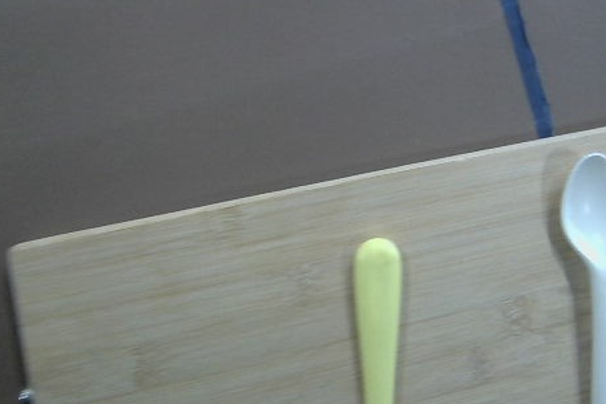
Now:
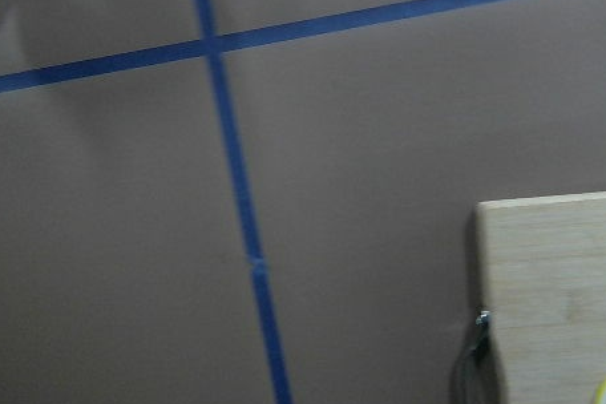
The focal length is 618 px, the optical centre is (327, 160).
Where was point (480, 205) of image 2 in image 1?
[9, 249]
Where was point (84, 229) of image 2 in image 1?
out of view
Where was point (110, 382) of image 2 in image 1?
out of view
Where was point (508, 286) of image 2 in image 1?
[50, 352]
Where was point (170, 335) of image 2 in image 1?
out of view
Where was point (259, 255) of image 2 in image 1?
out of view
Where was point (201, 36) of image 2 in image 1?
out of view
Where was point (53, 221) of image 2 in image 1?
out of view
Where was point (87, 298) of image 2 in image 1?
out of view
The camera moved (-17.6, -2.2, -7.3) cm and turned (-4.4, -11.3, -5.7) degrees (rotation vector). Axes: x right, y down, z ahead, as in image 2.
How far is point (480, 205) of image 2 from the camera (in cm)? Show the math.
In image 1: (9, 249)
Lens distortion: small
Corrected for the turn = (9, 249) rotated by (4.4, 11.3, 5.7) degrees = (148, 172)
Shift in x = 148 - 480 = -332 px
Pixels from centre = 148 - 327 = -179 px
Depth = (focal length * move right - pixels from centre * move ahead) / shift = (618 * (-17.6) - (-179) * (-7.3)) / (-332) = (-10876.8 - 1306.7) / (-332) = -12183.5 / (-332) = 36.7 cm
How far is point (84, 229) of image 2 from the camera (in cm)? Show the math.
In image 1: out of view, so can't triangulate
Depth by eye ≈ 37.4 cm
